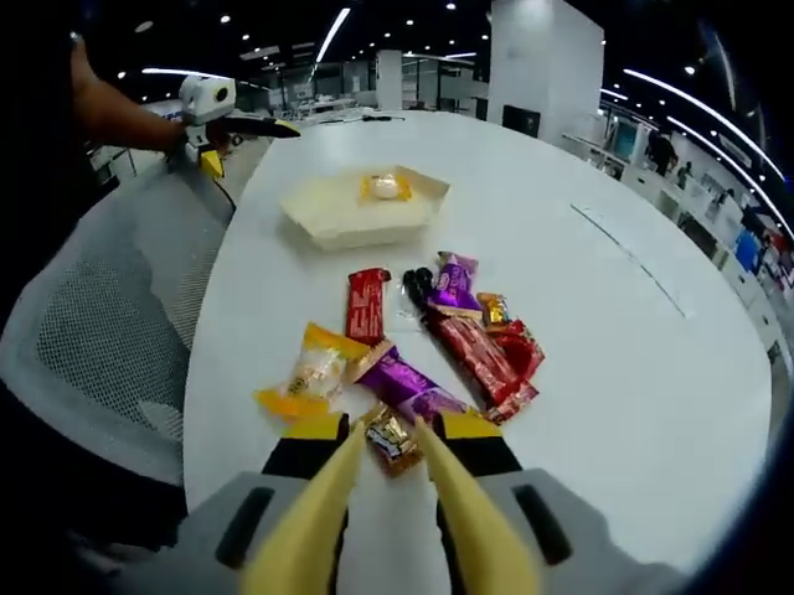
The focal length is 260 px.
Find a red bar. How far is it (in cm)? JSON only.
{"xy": [364, 304], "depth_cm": 19.9}
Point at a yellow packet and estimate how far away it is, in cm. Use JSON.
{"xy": [310, 378], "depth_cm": 14.9}
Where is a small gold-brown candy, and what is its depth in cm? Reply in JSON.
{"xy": [395, 443], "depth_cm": 13.3}
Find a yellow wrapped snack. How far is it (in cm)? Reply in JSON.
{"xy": [386, 186], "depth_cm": 33.3}
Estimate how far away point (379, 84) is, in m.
4.356
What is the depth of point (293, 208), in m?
0.310
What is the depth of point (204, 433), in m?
0.132
